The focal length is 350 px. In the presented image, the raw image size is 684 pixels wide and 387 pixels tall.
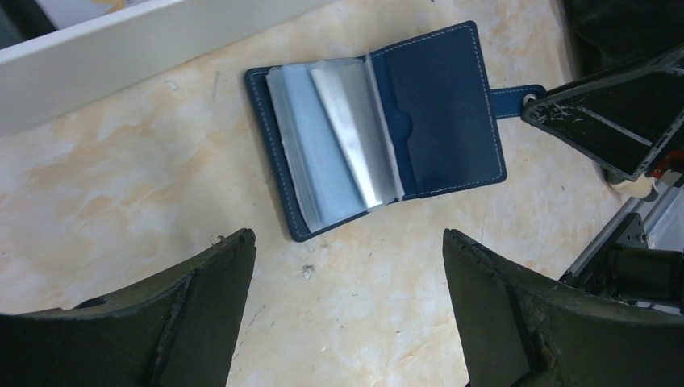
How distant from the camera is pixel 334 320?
0.743 feet

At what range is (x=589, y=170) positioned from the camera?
41.7cm

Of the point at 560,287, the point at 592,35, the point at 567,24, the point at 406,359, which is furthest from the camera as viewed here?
the point at 567,24

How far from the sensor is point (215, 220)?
18.8cm

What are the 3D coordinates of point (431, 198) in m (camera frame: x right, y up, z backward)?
(0.067, -0.004, -0.276)

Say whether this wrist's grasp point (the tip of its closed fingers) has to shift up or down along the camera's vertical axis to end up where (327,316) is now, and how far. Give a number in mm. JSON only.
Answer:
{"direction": "down", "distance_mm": 60}

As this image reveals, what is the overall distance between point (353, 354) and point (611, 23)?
41.1cm

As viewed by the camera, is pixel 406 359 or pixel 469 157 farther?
pixel 406 359

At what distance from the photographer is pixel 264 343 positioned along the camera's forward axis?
0.660 feet

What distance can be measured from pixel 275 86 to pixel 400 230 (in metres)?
0.13

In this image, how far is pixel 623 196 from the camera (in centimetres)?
46.7

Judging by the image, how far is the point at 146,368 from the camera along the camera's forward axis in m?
0.07

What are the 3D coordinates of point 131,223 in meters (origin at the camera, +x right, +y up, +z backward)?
(-0.105, -0.015, -0.167)

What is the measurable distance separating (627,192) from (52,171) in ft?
1.86

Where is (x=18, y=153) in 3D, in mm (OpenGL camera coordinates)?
(-139, 17, -146)

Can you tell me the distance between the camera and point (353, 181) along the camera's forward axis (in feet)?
0.72

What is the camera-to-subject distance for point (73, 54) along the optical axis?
102mm

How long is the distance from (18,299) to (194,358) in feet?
0.36

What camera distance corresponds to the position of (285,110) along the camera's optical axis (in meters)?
0.20

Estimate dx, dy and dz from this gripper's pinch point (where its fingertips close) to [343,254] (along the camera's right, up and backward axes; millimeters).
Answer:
(-3, -21, -82)

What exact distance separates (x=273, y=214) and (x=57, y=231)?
0.328ft

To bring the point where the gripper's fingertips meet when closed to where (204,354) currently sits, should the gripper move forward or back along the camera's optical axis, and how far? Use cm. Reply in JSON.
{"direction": "back", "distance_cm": 5.1}

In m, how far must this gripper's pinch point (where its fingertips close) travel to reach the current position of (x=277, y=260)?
0.07

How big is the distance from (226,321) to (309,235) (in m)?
0.10

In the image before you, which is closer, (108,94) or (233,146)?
(108,94)

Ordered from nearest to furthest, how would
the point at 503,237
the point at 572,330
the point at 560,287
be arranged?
the point at 572,330
the point at 560,287
the point at 503,237

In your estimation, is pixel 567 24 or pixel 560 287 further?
pixel 567 24
